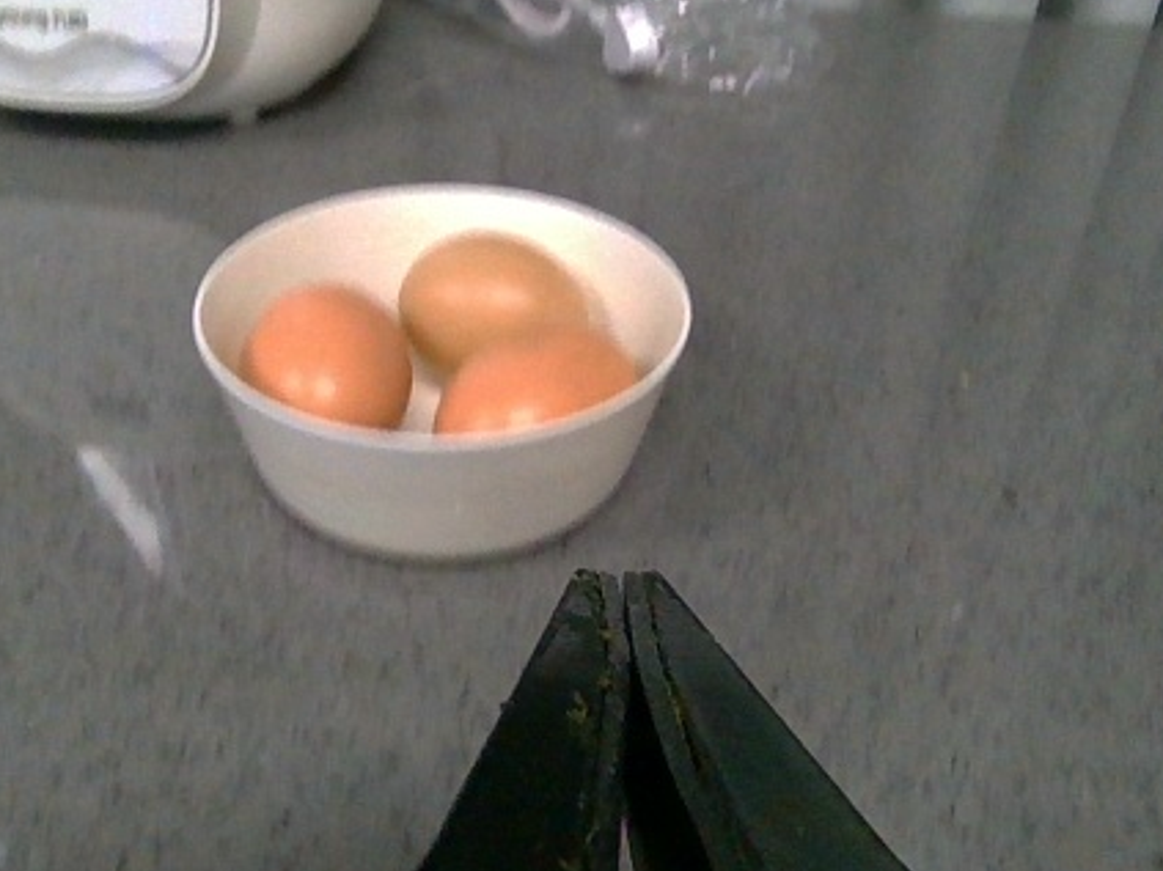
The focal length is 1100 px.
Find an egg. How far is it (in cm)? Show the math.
Location: (325, 350)
Endpoints: (256, 326), (409, 377)
Size in pixels = sqrt((409 - 256)^2 + (377 - 326)^2) = 161 px
Physical size: about 3.9 cm
Distance = focal length * physical size / size in pixels = 1100 * 3.9 / 161 = 26.6 cm
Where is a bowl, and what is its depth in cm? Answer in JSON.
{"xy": [411, 493], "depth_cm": 23.0}
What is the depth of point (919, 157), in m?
0.469
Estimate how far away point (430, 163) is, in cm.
45.2
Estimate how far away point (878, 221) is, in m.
0.413
